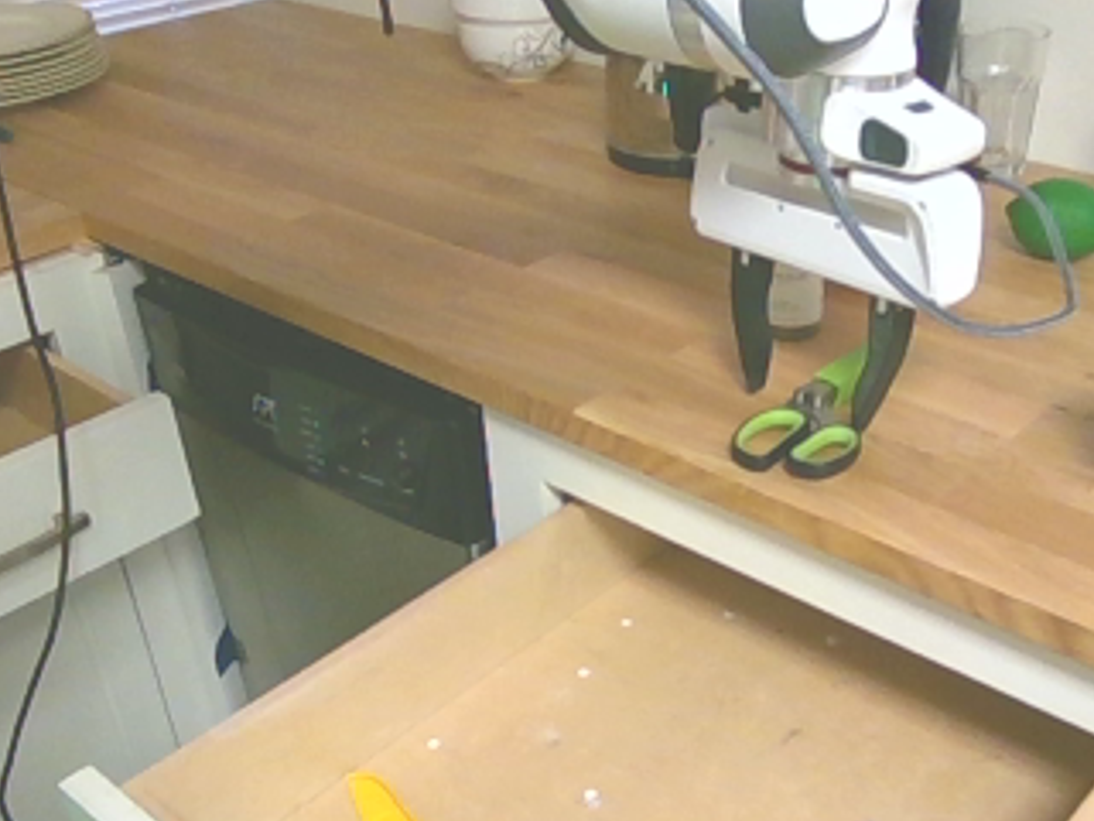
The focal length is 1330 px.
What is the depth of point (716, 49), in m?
0.664
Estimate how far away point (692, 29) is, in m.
0.662
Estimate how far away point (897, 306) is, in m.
0.783
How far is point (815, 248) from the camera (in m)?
0.802
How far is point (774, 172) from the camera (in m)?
0.809
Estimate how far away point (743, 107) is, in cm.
82.6
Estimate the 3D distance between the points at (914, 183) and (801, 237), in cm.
9.8
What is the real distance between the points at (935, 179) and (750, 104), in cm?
14.8
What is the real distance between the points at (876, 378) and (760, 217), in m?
0.124
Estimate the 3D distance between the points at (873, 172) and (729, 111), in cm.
13.3
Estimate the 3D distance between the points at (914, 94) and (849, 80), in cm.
4.4
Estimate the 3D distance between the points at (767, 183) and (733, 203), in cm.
3.1
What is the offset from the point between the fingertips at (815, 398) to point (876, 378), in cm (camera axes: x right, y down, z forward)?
3.2, -0.9, -5.5
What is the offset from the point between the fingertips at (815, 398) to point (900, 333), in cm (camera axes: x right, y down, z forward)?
4.5, -3.6, -6.3
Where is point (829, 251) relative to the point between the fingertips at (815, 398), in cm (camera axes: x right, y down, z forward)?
0.0, -8.4, -7.3
